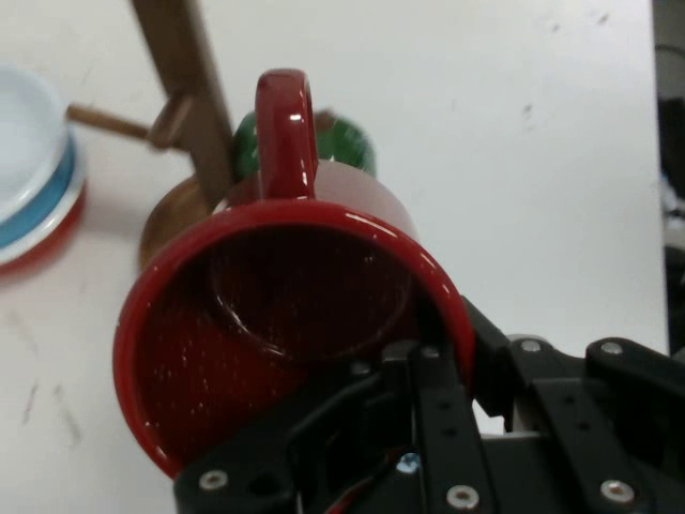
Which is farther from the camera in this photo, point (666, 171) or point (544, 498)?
point (666, 171)

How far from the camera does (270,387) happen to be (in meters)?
0.218

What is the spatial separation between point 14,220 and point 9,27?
0.264 metres

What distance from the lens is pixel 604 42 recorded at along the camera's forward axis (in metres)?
0.570

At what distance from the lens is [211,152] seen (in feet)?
1.051

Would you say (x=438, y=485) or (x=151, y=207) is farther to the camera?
(x=151, y=207)

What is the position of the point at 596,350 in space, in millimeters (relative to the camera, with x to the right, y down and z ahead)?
(58, 22, 150)

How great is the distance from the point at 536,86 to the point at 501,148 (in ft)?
0.242

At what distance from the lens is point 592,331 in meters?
0.449

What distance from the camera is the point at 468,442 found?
0.109 m

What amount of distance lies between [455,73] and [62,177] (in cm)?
32.4

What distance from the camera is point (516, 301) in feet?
1.494

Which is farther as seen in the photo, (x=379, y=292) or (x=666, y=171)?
(x=666, y=171)

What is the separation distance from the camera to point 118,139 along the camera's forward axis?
0.494 metres

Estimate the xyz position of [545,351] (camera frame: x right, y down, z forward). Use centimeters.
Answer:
(4.6, 2.2, 14.9)

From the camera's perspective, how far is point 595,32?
575 mm

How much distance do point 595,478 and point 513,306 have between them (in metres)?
0.364
